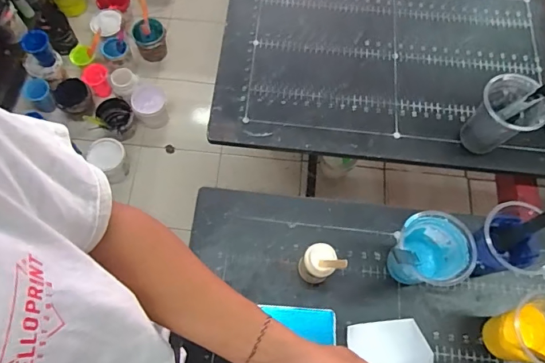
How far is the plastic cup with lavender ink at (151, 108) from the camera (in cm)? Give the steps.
Edge pixels: (149, 83), (149, 127)
Physical size ≈ 15.8 cm
Size in the image = 127 − 83 = 44 px
Focal length ≈ 430 px
Depth = focal length × physical size ÷ size in the image = 430 × 15.8 ÷ 44 = 154.4 cm
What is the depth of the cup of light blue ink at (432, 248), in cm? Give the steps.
Edge pixels: (388, 255), (477, 255)
Physical size ≈ 11.8 cm
Size in the image = 477 − 388 = 89 px
Depth = focal length × physical size ÷ size in the image = 430 × 11.8 ÷ 89 = 57.0 cm
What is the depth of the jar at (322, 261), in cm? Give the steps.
Edge pixels: (299, 274), (336, 251)
Physical size ≈ 5.7 cm
Size in the image = √((336 − 299)² + (274 − 251)²) = 44 px
Depth = focal length × physical size ÷ size in the image = 430 × 5.7 ÷ 44 = 55.7 cm
